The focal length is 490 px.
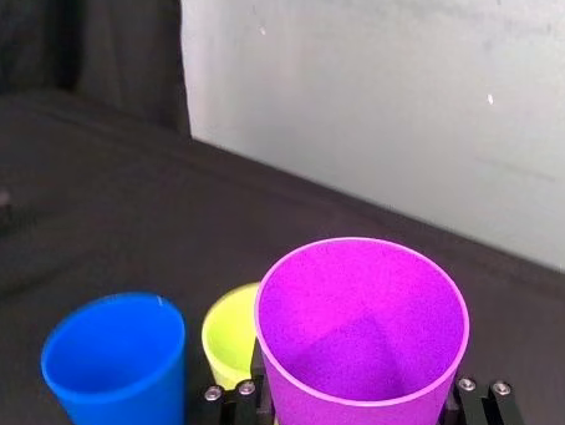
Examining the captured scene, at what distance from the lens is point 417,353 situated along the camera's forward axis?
164mm

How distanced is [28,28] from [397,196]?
24.40 inches

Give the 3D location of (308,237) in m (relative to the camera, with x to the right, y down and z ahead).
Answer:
(0.024, 0.022, 0.448)

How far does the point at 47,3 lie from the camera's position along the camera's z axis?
74.6 cm

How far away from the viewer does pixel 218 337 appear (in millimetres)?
256

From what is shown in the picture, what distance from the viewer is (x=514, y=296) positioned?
0.374m

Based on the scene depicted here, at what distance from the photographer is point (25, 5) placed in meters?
0.725

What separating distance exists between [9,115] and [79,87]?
0.192 m

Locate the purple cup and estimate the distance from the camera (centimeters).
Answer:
[359,339], 17.5 centimeters

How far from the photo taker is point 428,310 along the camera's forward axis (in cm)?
15.6

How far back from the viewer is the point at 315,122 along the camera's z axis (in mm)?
841

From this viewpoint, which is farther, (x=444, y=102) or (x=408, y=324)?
(x=444, y=102)

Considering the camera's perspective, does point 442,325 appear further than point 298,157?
No

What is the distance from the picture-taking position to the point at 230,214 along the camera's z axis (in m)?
0.482

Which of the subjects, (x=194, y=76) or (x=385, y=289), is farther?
(x=194, y=76)

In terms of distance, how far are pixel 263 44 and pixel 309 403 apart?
79.5 cm

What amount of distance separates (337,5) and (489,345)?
558 millimetres

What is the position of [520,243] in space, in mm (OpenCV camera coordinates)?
(345, 45, 685)
